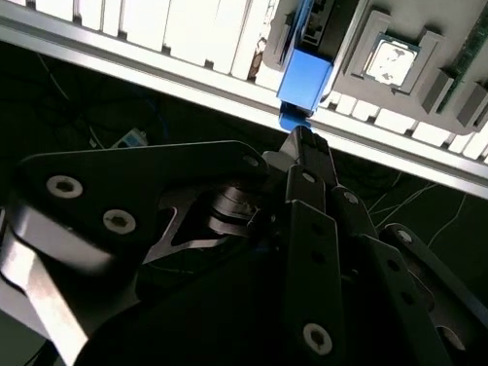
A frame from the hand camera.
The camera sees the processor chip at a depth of 31.5 cm.
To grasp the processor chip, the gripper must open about 3.6 cm.
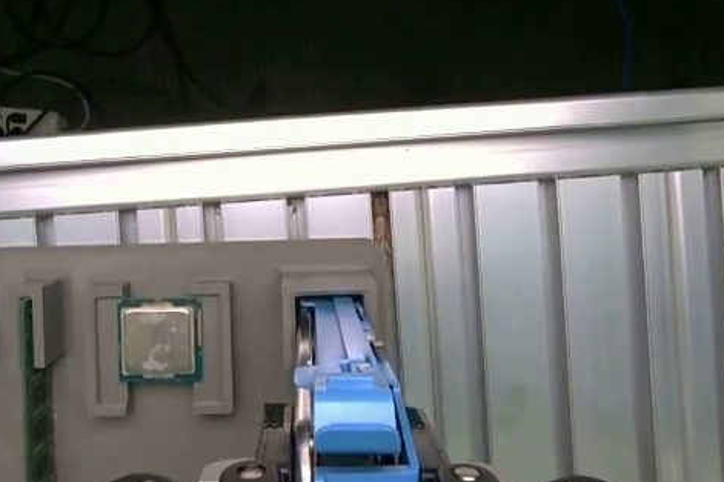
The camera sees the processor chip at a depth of 26.7 cm.
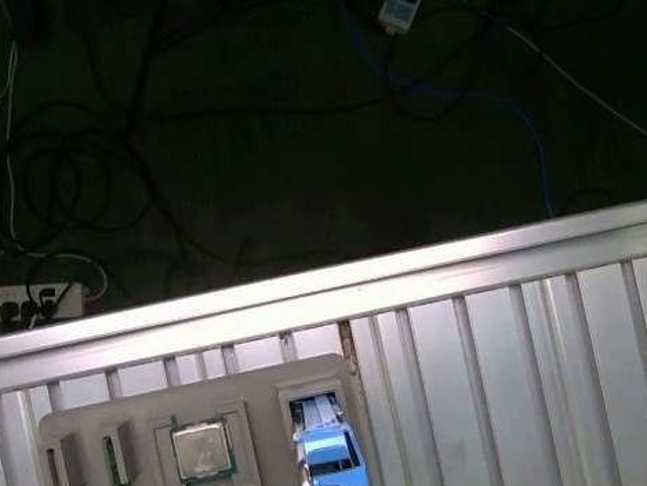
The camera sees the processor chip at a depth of 34.4 cm.
